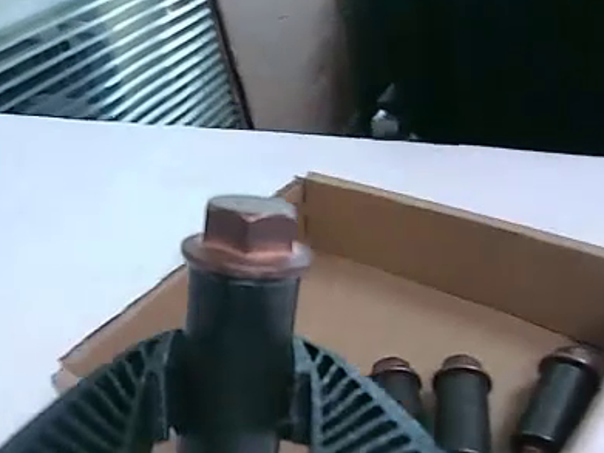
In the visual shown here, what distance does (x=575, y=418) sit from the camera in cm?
23.4

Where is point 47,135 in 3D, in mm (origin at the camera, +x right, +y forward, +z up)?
(-196, 525, 70)

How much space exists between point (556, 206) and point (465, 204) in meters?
0.044

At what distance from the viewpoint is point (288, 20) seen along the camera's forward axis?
1396 millimetres

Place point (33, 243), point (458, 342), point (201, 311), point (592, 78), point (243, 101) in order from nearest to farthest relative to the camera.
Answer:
1. point (201, 311)
2. point (458, 342)
3. point (33, 243)
4. point (592, 78)
5. point (243, 101)

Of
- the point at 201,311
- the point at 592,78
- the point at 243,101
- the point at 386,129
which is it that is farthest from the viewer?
the point at 243,101

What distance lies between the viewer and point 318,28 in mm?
1515

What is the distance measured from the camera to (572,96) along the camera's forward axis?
0.621 m

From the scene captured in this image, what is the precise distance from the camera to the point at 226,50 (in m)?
1.245

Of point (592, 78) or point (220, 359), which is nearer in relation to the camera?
point (220, 359)

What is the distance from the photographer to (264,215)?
0.351ft

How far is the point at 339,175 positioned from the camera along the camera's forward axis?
41.9cm

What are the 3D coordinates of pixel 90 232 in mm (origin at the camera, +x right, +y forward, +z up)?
(-122, 395, -4)

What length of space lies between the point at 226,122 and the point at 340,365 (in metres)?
1.238

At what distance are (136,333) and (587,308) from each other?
0.575ft

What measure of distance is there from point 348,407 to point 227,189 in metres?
0.322

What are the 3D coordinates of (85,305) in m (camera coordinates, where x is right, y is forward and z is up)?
(-0.106, 0.336, -0.039)

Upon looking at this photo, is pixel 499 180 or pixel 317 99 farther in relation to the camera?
pixel 317 99

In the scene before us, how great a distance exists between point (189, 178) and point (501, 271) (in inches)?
8.55

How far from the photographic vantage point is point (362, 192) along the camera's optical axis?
31.3cm

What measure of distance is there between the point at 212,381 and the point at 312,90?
4.771 feet

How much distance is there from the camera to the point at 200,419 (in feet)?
0.381

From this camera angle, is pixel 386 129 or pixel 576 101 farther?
pixel 386 129
